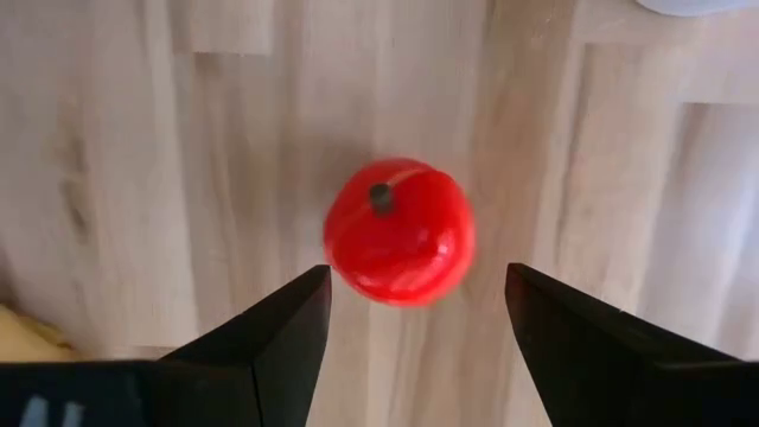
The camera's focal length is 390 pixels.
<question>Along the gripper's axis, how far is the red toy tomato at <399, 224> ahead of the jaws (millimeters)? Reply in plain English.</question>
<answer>Looking down the gripper's axis, the fingertips are behind the red toy tomato at <399, 224> by 24 millimeters.</answer>
